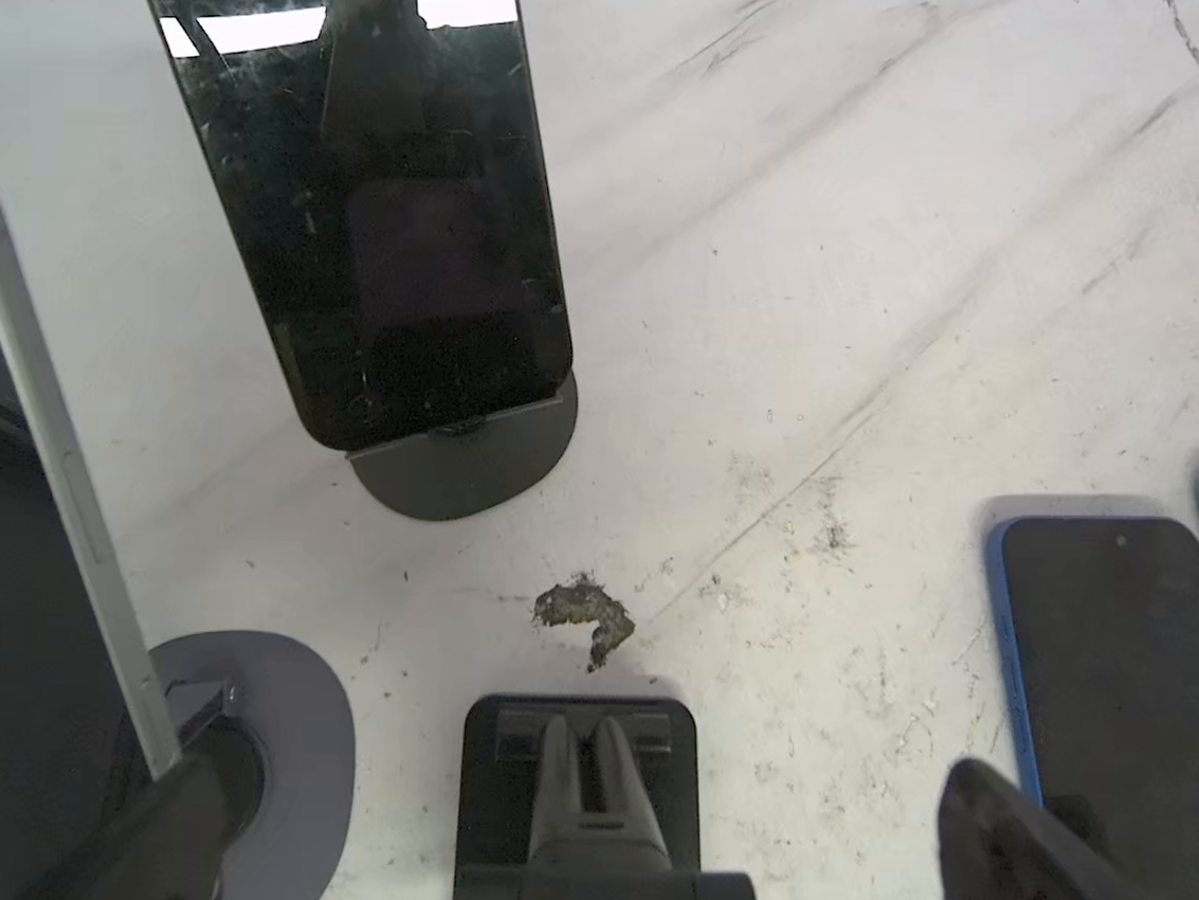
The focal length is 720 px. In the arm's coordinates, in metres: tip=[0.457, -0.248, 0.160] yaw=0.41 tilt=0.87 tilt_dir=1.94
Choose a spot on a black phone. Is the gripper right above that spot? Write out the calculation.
Black phone: pixel (1131, 734)
Spot straight below the gripper: (568, 776)
Gap right in the picture ~ 0.177 m
Gap up in the picture ~ 0.004 m
Picture right, in the arm's axes = (cos(yaw), sin(yaw)) = (cos(0.41), sin(0.41)) = (0.917, 0.399)
Picture up, in the arm's axes = (-sin(yaw), cos(yaw)) = (-0.399, 0.917)
Move = gap right * picture right + gap up * picture up = 0.177 * (0.917, 0.399) + 0.004 * (-0.399, 0.917) = (0.161, 0.074) m
New position = tip + move = (0.457, -0.248) + (0.161, 0.074) = (0.618, -0.174) m
Distance to move = sqrt(0.161**2 + 0.074**2) = 0.177 m
Lined up (within 0.02 m)? 0.177 >= 0.02, so no
